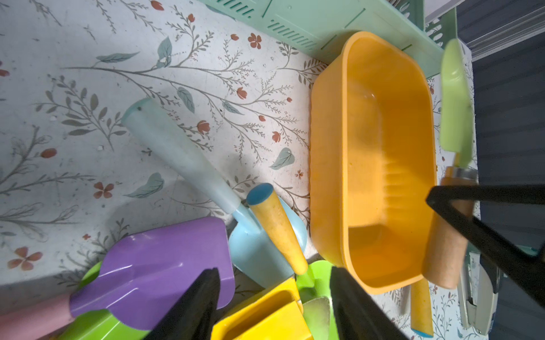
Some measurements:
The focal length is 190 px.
If every pixel's y is replaced by the image height minus y, which side of the purple shovel at pixel column 154, row 263 does the wooden handle at pixel column 447, row 243 land on, right or left?
a: left b: right
Answer:
b: right
To remove the wooden handle at pixel column 447, row 243 from the shot by discarding one half, left or right, which half goes?
a: right b: left
Answer:
a: right
